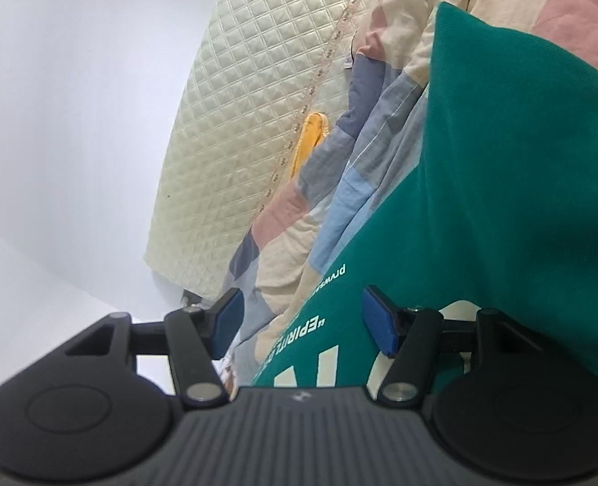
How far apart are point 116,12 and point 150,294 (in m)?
1.164

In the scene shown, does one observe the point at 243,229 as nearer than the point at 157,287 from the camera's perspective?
Yes

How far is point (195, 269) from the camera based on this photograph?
122.5 centimetres

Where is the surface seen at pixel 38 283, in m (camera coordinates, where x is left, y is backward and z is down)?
(1.353, -1.354, 0.239)

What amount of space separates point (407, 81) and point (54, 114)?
4.230ft

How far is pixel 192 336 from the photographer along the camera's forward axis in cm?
8.4

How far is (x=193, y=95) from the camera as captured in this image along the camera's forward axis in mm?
874

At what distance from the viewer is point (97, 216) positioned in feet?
4.041

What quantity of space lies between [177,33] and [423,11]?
780 mm

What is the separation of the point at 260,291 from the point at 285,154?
396mm

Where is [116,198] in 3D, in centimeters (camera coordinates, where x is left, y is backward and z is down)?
(71.1, -116.9, -16.3)

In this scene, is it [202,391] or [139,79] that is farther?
[139,79]

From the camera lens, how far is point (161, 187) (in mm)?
1060

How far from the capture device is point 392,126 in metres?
0.443

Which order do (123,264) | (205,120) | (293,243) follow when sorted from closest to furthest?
(293,243), (205,120), (123,264)

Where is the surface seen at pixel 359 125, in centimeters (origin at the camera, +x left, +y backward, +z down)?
(-9.4, -49.7, -18.2)

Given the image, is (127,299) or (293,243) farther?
(127,299)

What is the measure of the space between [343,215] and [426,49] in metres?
0.274

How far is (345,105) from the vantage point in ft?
2.672

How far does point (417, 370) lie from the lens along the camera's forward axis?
0.068 metres

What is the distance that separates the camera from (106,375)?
60 mm

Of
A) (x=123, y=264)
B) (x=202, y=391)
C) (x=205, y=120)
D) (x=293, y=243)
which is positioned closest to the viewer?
(x=202, y=391)

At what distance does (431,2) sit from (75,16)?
46.26 inches
